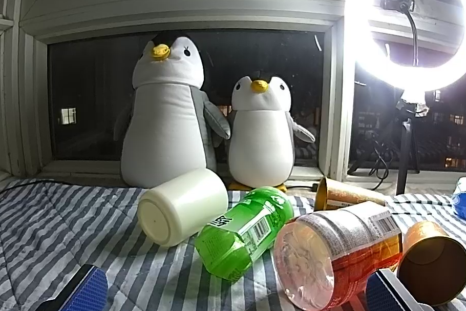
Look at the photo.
### Can you confirm whether the green bottle is wider than 0.08 meters? Return JSON.
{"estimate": false}

### right or left: to end up in the horizontal centre of the frame, which way does the gold paper cup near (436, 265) move? Return JSON.
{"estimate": "left"}

### Going by the photo, to move the gold paper cup to where the white container near (174, 210) is, would you go right or left? Return JSON.
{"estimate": "left"}

### Which way across the photo must the green bottle be dragged so that it reaches the gold paper cup? Answer right or left. Return JSON.
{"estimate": "right"}

### For moving the white container near (174, 210) to the gold paper cup, state the direction in the image: up or down. Return JSON.
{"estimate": "down"}

